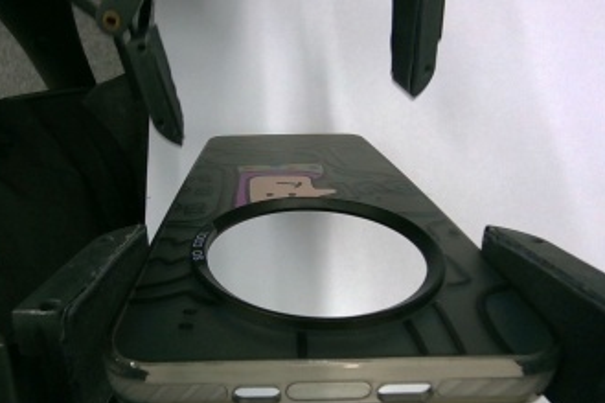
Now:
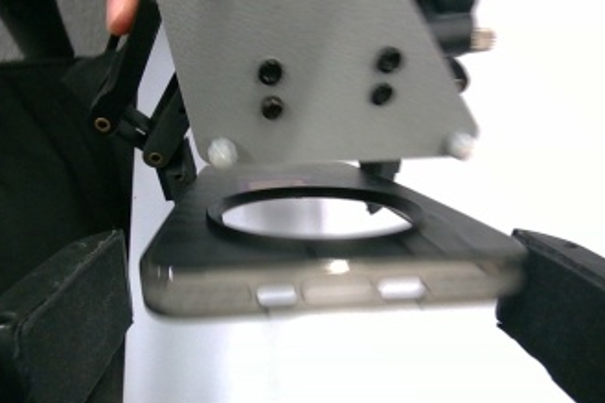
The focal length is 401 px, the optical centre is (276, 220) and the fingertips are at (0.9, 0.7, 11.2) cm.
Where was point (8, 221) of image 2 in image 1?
[22, 229]
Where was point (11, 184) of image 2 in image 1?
[27, 194]
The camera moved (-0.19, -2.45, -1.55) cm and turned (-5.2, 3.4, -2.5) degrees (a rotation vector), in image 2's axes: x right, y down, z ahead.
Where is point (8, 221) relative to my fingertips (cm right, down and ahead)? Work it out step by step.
Same point in image 1: (22, 229)
Lens distortion: small
Corrected for the turn = (22, 229) rotated by (5.2, -3.4, 2.5) degrees = (-13, 180)
Disparity in y = 180 - 221 = -41 px
Pixels from centre = 180 - 220 = -40 px
Depth = (focal length * move down - pixels from centre * move ahead) / disparity = (401 * (-2.45) - (-40) * (-1.55)) / (-41) = (-982.45 - 62) / (-41) = -1044.45 / (-41) = 25.5 cm
Right of the camera ~ -17.3 cm
Down from the camera ~ 0.1 cm
From the fingertips = (right, down, depth) - fingertips = (-17.3, 0.1, 25.5) - (0.9, 0.7, 11.2) = (-18.2, -0.6, 14.3) cm
Between the fingers? no
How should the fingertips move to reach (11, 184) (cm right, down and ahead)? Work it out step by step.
Same point in image 1: (27, 194)
Lens distortion: small
Corrected for the turn = (27, 194) rotated by (5.2, -3.4, 2.5) degrees = (-8, 143)
Disparity in y = 143 - 184 = -41 px
Pixels from centre = 143 - 220 = -77 px
Depth = (focal length * move down - pixels from centre * move ahead) / disparity = (401 * (-2.45) - (-77) * (-1.55)) / (-41) = (-982.45 - 119.35) / (-41) = -1101.8 / (-41) = 26.9 cm
Right of the camera ~ -18.0 cm
Down from the camera ~ -2.4 cm
From the fingertips = (right, down, depth) - fingertips = (-18.0, -2.4, 26.9) - (0.9, 0.7, 11.2) = (-18.9, -3.1, 15.7) cm
Between the fingers? no
